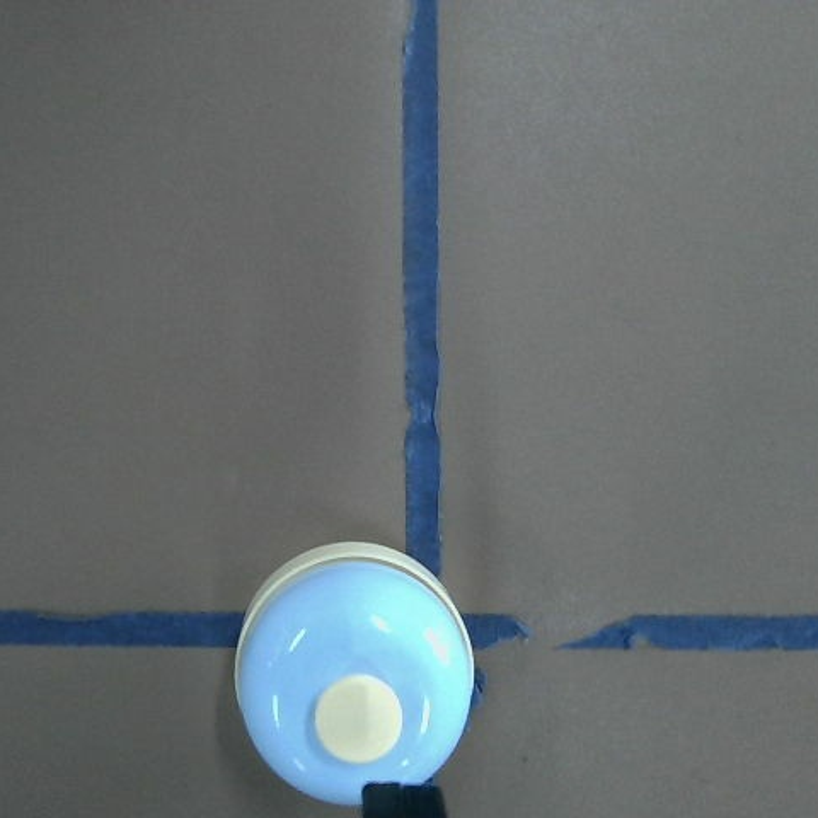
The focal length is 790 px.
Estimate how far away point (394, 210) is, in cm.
22.2
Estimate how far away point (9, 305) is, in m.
0.222
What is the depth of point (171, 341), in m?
0.223
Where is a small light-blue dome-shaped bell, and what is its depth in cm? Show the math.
Position in the image: (358, 699)
Edges: (241, 708), (468, 632)
Span in the image = √((468 − 241)² + (708 − 632)²) = 239 px
Real span ≈ 5.9 cm
Distance = focal length × real span / span in the image = 790 × 5.9 / 239 = 19.5 cm
